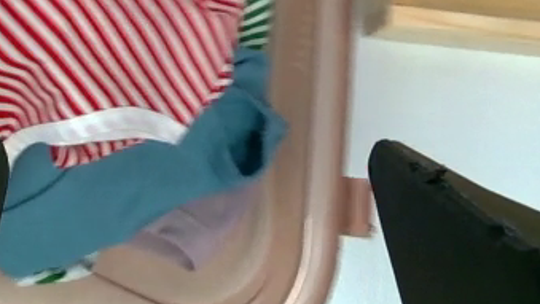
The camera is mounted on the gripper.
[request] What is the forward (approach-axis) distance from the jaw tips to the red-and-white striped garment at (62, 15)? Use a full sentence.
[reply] Looking down the gripper's axis, the fingertips are behind the red-and-white striped garment at (62, 15) by 6.2 in.
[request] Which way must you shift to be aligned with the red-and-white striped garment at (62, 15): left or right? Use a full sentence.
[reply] Relative to the gripper, the red-and-white striped garment at (62, 15) is on the left.
